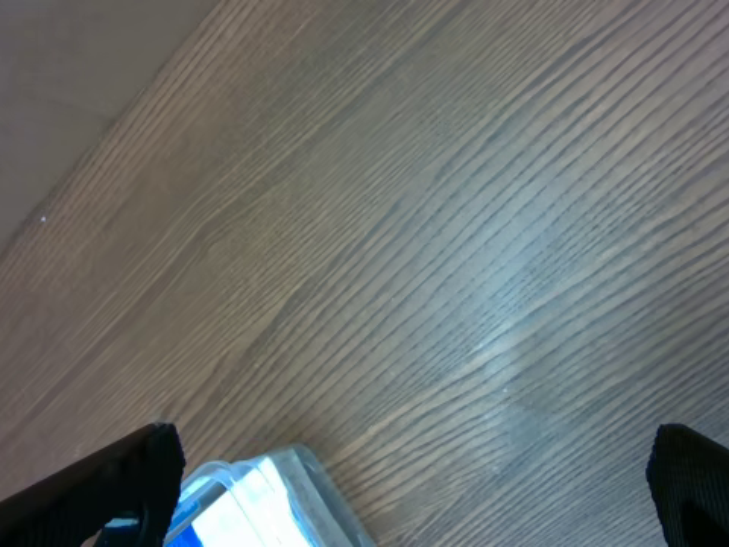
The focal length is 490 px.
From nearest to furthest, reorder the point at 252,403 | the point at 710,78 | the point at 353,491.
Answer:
1. the point at 710,78
2. the point at 353,491
3. the point at 252,403

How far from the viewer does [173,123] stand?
0.46 metres

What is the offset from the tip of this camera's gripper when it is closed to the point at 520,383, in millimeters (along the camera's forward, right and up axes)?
(227, 96, -39)

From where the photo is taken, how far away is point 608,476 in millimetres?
297

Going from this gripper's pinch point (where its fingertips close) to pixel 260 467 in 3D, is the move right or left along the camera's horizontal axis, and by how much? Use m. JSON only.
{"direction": "left", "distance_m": 0.079}

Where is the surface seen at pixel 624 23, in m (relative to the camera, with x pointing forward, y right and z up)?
(0.305, 0.170, 0.164)

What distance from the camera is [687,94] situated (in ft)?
0.95

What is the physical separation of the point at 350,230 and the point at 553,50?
191mm

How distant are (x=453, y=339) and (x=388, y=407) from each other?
71 millimetres

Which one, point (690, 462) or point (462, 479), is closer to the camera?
point (690, 462)

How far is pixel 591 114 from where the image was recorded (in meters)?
0.31

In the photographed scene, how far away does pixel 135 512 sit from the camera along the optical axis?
8.7 centimetres

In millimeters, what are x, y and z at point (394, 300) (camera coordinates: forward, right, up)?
(363, 22, -19)

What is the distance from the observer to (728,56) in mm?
280

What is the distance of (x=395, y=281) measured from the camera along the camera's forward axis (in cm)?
36.3

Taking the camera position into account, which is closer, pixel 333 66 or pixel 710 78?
pixel 710 78

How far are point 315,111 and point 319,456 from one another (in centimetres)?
27.0

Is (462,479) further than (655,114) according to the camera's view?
Yes

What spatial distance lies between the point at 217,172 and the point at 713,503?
0.42 m

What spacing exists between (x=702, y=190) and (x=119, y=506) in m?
0.33

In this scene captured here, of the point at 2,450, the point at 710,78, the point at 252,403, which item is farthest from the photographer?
the point at 2,450

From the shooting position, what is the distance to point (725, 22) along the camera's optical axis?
28.1 cm

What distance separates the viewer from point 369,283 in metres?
0.37

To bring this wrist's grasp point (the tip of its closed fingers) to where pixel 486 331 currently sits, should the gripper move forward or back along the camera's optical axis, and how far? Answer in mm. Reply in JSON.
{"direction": "forward", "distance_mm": 238}

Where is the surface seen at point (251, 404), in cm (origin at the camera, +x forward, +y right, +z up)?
(40.9, -9.1, -10.7)

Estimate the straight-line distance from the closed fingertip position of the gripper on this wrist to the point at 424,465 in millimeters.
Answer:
274

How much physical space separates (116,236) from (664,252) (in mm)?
459
